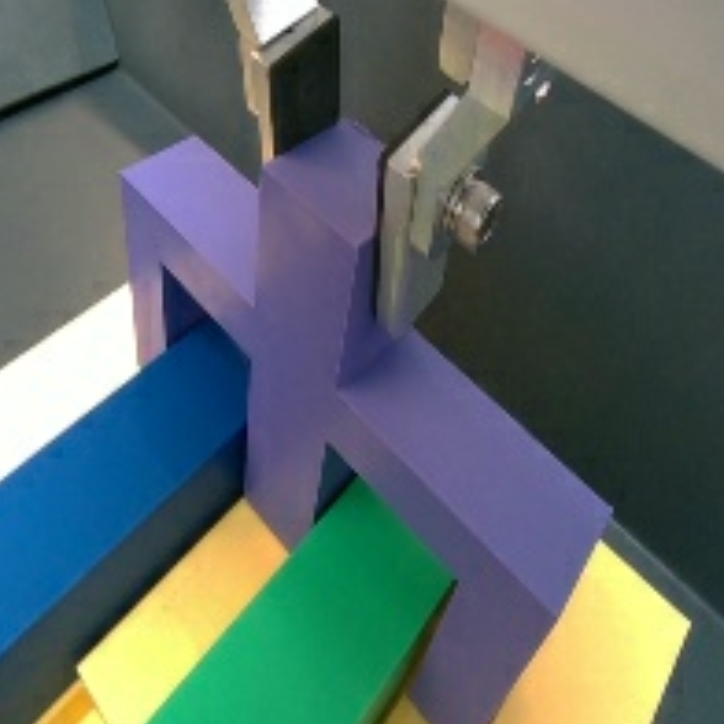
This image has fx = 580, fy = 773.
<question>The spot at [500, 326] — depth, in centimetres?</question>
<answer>30.0 cm</answer>
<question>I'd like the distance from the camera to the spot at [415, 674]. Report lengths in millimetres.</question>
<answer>166 mm</answer>
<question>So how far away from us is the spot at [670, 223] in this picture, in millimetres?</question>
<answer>245 mm</answer>
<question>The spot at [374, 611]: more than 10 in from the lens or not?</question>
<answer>No</answer>
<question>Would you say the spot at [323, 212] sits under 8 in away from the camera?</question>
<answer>Yes</answer>
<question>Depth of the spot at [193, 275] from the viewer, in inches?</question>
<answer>6.6 in</answer>
